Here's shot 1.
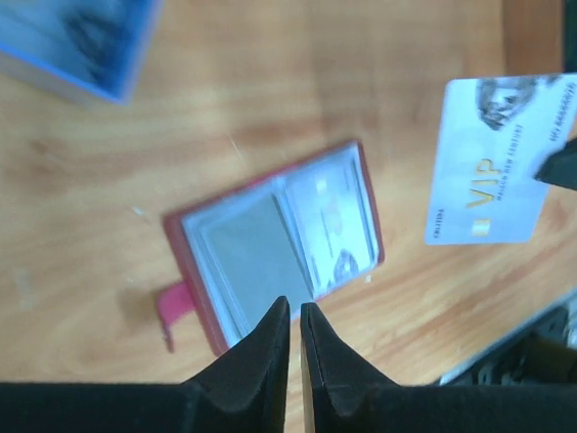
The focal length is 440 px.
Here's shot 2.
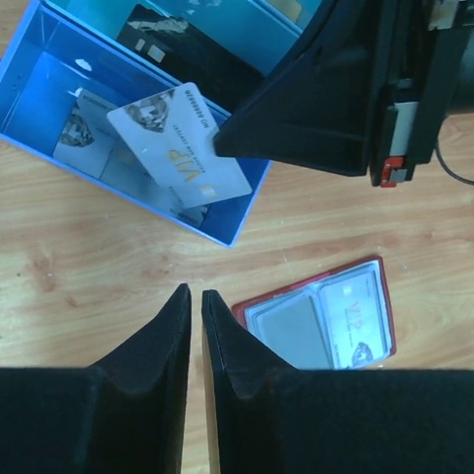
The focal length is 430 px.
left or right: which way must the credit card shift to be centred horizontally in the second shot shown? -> Right
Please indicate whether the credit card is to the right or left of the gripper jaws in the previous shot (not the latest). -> Right
